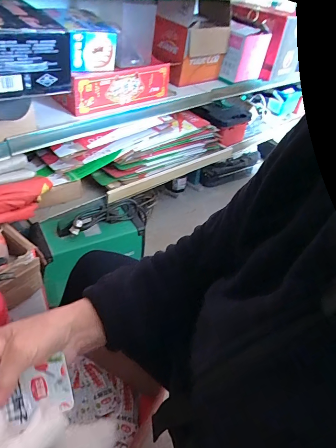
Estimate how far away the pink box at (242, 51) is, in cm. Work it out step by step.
Opposite edges: (251, 26), (234, 83)
Physical size ≈ 27.3 cm
Size in the image = √((251 - 234)² + (83 - 26)²) = 59 px
Focal length ≈ 320 px
Distance from the camera = focal length × physical size / size in the image = 320 × 27.3 / 59 = 148.1 cm
